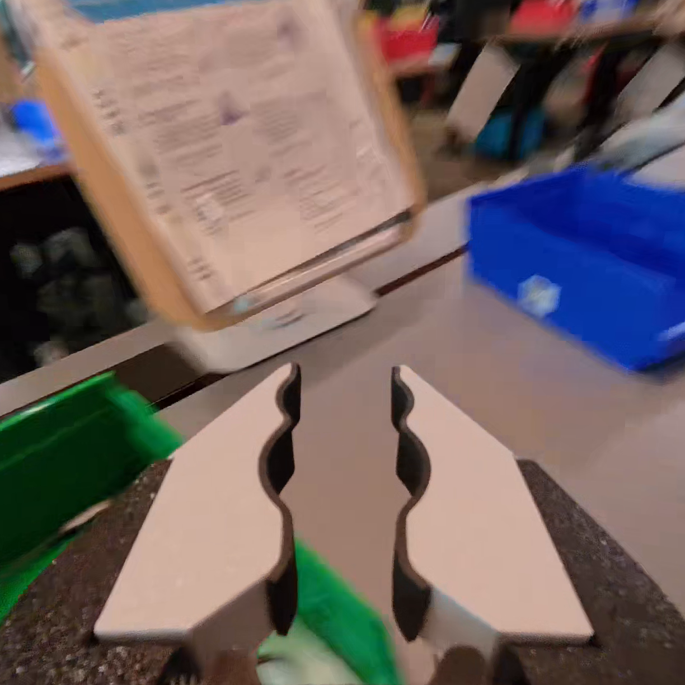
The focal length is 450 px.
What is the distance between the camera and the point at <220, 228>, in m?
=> ~0.42 meters
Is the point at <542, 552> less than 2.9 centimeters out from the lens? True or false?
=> False
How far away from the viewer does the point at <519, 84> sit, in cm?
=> ~333 centimeters
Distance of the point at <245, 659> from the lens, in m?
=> ~0.05 meters
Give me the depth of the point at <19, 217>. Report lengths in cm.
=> ~157 centimeters
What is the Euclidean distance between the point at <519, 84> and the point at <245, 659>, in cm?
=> ~387 centimeters
